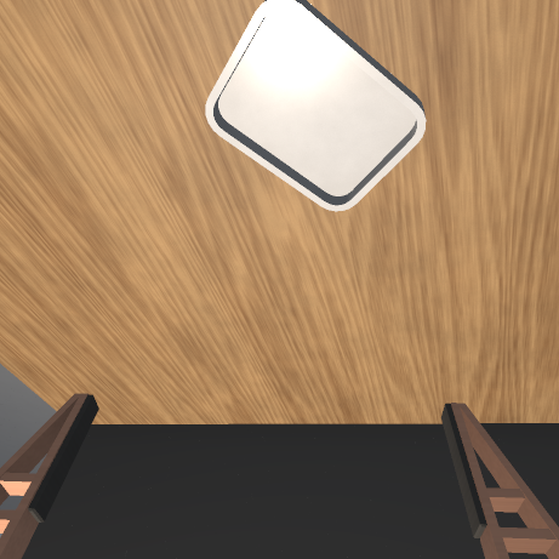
The estimated depth of the tray located at x=313, y=104 from the camera is 327 millimeters.
From the camera, pixel x=348, y=484 is more distant than pixel x=241, y=87 by 293 millimeters.
Looking through the camera, pixel x=56, y=553 is about 688 millimeters away.
The vector from pixel x=315, y=300 to the tray located at x=313, y=104 has a length of 220 millimeters.
Pixel x=169, y=52 lies at roughly 324 millimeters from the camera.
The estimated distance from pixel x=400, y=450 to pixel x=348, y=484 is 91 millimeters.
In this image, the depth of pixel x=400, y=450 is roughly 632 millimeters.
